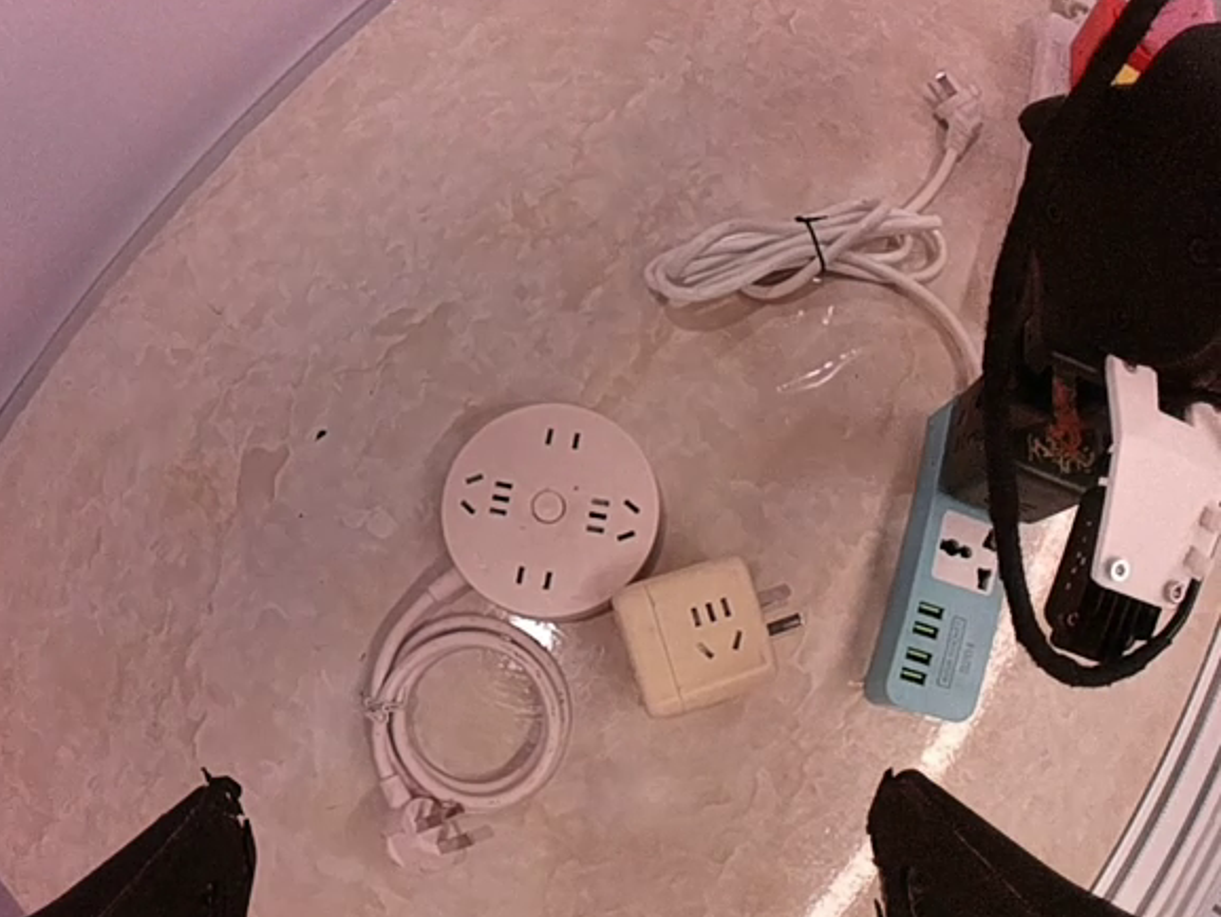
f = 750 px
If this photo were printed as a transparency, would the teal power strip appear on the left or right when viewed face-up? right
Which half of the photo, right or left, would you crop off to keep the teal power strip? left
